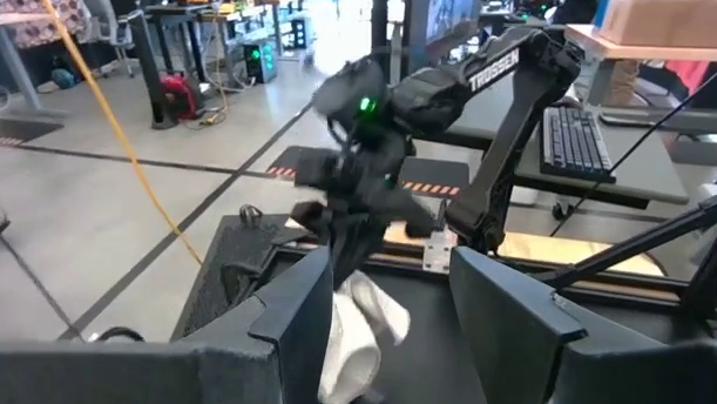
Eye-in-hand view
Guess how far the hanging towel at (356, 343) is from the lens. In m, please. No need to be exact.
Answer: around 0.4 metres
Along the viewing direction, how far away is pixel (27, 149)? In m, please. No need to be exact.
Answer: around 3.4 metres
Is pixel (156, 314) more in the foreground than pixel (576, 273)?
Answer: no
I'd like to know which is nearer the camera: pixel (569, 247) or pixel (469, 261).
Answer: pixel (469, 261)
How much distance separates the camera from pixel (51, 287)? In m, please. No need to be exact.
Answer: around 1.9 metres
